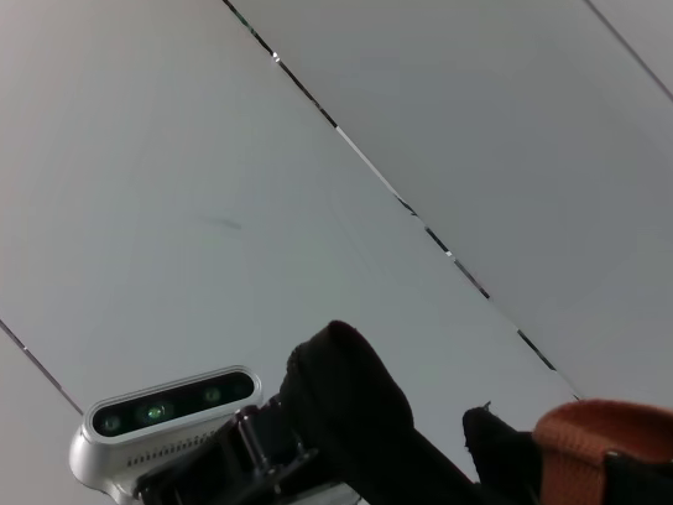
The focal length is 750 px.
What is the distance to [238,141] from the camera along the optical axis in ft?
2.644

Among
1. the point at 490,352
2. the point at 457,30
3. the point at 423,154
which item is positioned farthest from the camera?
the point at 490,352

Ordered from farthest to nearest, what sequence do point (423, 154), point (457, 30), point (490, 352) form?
point (490, 352), point (423, 154), point (457, 30)

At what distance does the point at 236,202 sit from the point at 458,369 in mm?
298

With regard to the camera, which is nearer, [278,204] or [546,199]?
[546,199]

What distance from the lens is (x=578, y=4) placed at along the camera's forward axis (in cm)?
46.3

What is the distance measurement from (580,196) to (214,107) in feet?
1.328

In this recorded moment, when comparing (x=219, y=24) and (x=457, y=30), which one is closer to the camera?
(x=457, y=30)

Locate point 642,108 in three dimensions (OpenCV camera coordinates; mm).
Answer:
(192, -91, 480)

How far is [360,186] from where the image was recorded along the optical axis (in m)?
0.824

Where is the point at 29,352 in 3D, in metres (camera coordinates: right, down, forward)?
(-0.300, 0.097, 0.731)

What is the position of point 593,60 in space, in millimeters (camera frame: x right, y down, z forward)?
(163, -122, 484)

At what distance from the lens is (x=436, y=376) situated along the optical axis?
2.639 feet

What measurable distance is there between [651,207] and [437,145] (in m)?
0.219

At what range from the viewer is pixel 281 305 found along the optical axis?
2.576 feet

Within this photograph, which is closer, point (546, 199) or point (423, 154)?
point (546, 199)

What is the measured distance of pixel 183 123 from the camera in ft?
2.618

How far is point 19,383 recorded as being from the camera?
724 mm

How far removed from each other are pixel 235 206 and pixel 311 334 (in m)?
0.158

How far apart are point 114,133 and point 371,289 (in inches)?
12.42

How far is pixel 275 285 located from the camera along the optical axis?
0.788m

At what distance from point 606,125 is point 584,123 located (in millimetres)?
20

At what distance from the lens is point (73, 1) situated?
79.6cm
